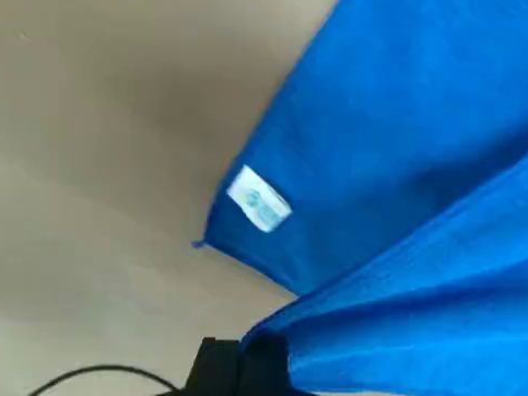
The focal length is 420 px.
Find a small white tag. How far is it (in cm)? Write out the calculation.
Location: (257, 198)
Opposite edges: (235, 178), (280, 222)
Size in pixels = sqrt((280 - 235)^2 + (222 - 178)^2) = 63 px
Real size: about 3.5 cm
Depth = focal length * real size / size in pixels = 420 * 3.5 / 63 = 23.3 cm
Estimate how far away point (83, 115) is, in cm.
22.8
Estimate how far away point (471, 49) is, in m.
0.19
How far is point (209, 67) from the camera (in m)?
0.21
